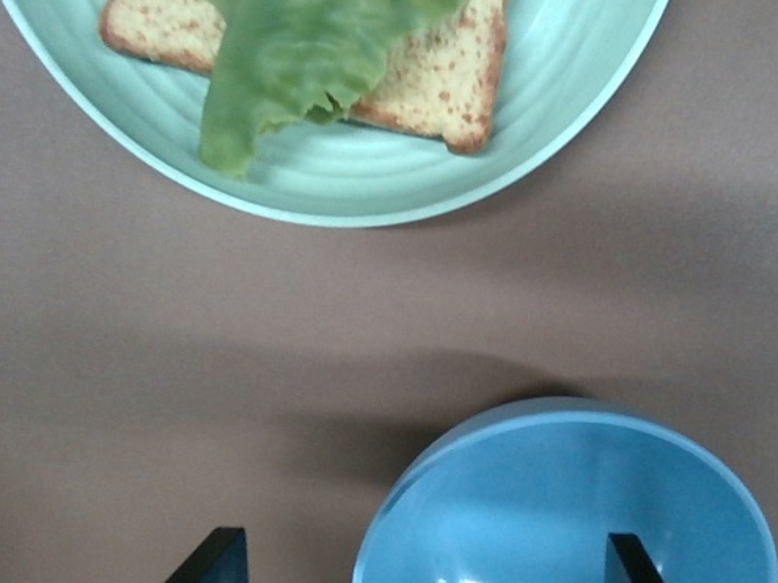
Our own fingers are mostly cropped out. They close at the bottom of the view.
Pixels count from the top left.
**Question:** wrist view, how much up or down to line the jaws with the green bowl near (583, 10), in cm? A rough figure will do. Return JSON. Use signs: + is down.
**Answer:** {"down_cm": -16}

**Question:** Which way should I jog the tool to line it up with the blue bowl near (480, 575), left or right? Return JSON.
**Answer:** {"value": "right"}

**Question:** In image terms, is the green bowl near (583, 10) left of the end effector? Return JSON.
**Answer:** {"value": false}

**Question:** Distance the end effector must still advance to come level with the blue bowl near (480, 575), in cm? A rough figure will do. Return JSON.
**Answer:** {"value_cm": 8}

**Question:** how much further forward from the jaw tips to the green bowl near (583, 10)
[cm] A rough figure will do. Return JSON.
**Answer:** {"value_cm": 4}

